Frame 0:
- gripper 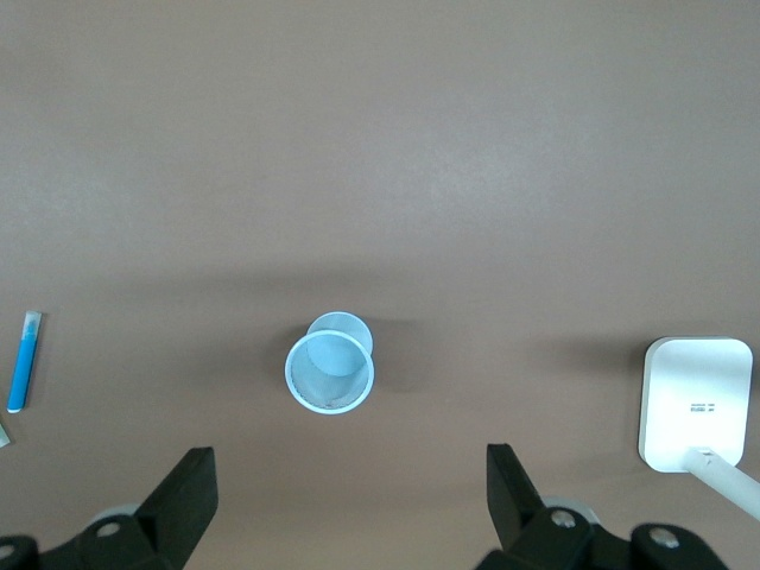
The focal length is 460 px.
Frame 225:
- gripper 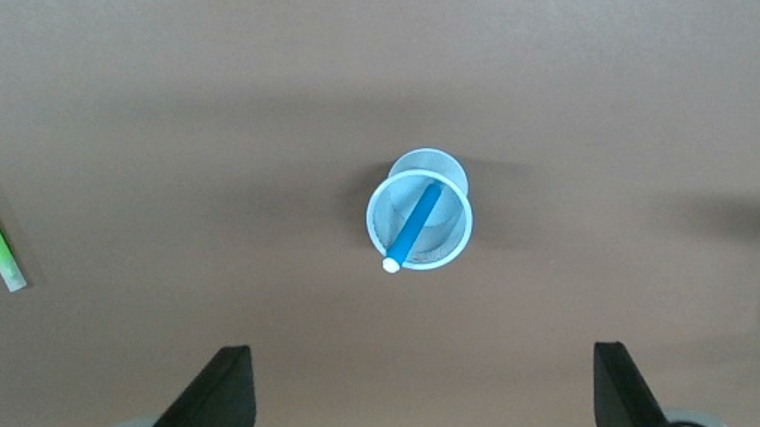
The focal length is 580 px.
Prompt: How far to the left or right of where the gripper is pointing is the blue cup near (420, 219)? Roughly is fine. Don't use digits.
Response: two centimetres left

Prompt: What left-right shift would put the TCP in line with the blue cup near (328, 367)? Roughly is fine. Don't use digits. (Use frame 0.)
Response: five centimetres left

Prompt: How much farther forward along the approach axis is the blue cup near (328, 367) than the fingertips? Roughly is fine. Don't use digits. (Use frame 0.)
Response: thirty-nine centimetres

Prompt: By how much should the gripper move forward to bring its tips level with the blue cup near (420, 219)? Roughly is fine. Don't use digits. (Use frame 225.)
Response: thirty-five centimetres

